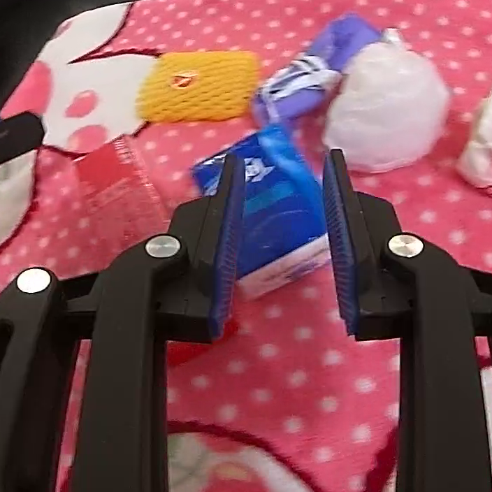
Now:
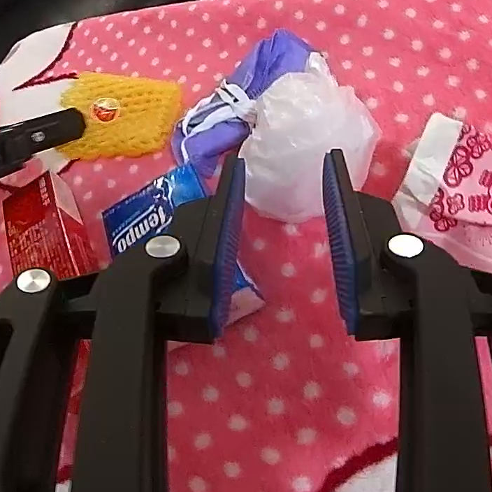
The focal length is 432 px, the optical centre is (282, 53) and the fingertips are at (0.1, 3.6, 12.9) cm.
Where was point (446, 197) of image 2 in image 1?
out of view
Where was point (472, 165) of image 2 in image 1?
out of view
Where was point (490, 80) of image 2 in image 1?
out of view
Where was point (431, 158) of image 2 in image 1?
out of view
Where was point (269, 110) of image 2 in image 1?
[365, 70]
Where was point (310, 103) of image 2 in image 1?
[400, 65]
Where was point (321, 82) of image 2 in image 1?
[403, 51]
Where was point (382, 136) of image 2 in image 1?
[450, 100]
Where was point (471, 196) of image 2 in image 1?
out of view
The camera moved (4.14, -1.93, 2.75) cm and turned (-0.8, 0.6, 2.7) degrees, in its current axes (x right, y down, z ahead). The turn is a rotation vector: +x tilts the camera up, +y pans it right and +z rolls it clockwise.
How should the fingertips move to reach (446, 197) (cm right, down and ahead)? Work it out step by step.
Match in image 1: out of view, so can't triangulate
Estimated depth ≈ 14.4 cm
Right of the camera ≈ 6.0 cm
Down from the camera ≈ 5.3 cm
Offset = (right, down, depth) - fingertips = (6.0, 5.3, 14.4) - (0.1, 3.6, 12.9) = (5.9, 1.7, 1.5) cm
Between the fingers? no
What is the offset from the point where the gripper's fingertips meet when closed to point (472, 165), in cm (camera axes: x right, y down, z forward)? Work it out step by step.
Match in image 1: out of view, so can't triangulate
Estimated depth ≈ 14.2 cm
Right of the camera ≈ 6.9 cm
Down from the camera ≈ 4.0 cm
Offset = (right, down, depth) - fingertips = (6.9, 4.0, 14.2) - (0.1, 3.6, 12.9) = (6.8, 0.4, 1.3) cm
Between the fingers? no
